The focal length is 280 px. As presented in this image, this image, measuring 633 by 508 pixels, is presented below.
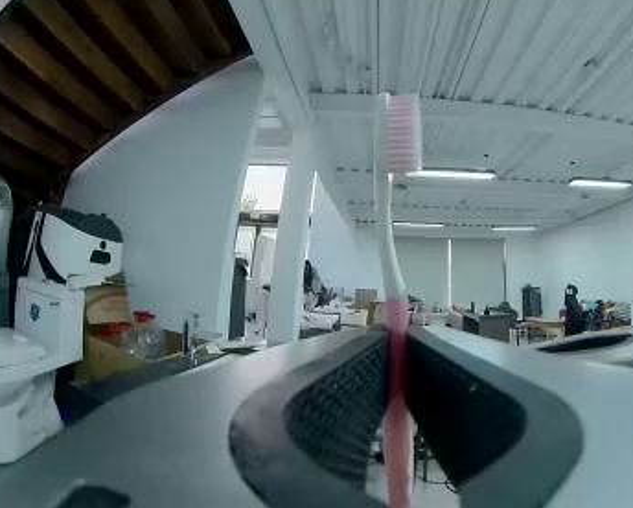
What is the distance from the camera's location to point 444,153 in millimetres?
3176

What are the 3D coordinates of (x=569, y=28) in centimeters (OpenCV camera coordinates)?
(168.6, -150.7, 96.4)

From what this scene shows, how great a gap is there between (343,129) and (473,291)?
3.840 metres

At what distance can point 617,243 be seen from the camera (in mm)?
3176

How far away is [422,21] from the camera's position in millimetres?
1361

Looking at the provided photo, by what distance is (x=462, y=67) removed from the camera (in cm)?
168.7

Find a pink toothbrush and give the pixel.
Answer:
[392,277]

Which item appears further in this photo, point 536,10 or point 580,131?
point 580,131

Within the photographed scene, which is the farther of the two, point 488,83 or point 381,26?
point 488,83

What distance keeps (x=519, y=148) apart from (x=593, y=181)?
1.304 m

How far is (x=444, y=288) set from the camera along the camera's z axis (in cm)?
486.7

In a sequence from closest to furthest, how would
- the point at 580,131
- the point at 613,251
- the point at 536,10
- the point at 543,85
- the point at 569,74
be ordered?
1. the point at 536,10
2. the point at 569,74
3. the point at 543,85
4. the point at 580,131
5. the point at 613,251

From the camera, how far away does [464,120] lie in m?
2.127

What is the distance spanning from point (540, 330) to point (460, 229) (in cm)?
262.0

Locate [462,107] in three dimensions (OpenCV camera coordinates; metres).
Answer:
(1.337, -1.354, 2.095)

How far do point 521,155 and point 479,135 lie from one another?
2.830 feet

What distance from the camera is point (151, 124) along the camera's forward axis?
205.1 centimetres

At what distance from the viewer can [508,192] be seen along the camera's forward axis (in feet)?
12.223
